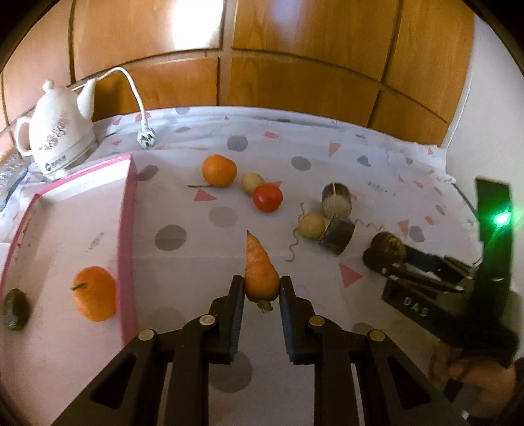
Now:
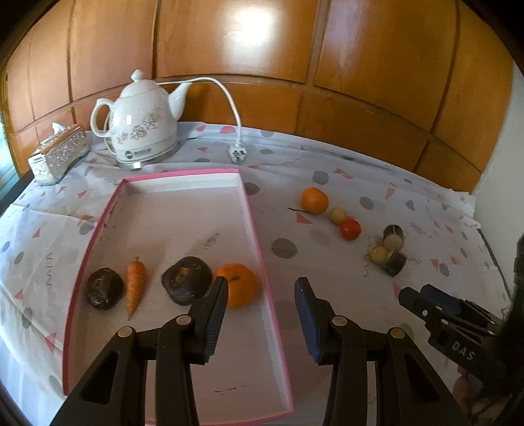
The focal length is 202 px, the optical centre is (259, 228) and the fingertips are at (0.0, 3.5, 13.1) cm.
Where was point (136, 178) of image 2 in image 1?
[45, 189]
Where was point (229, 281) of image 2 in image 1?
[74, 290]
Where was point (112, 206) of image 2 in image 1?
[25, 224]
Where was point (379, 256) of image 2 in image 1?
[311, 228]
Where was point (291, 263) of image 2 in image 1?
[173, 257]
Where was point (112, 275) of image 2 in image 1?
[16, 295]
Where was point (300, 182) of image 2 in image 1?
[207, 152]
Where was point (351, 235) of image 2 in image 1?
[269, 206]
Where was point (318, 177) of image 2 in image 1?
[234, 142]
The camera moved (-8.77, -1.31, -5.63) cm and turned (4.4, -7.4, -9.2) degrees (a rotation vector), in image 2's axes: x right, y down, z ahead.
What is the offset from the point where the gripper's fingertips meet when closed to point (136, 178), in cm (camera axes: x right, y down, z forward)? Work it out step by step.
In image 1: (45, 189)
Lens distortion: too large to triangulate
Depth by eye ≈ 25.8 cm
Right of the camera ≈ -18.9 cm
Down from the camera ≈ -7.6 cm
Offset = (right, down, depth) - fingertips = (-18.9, -7.6, 25.8) - (0.0, 3.5, 13.1) = (-18.9, -11.1, 12.7) cm
Would closing now pinch that exact spot? no
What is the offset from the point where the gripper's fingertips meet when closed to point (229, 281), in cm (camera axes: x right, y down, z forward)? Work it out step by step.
In image 1: (74, 290)
Lens distortion: too large to triangulate
Depth by eye ≈ 15.4 cm
Right of the camera ≈ -2.4 cm
Down from the camera ≈ 4.2 cm
Offset = (right, down, depth) - fingertips = (-2.4, 4.2, 15.4) - (0.0, 3.5, 13.1) = (-2.4, 0.7, 2.3) cm
Would closing now pinch that exact spot? no
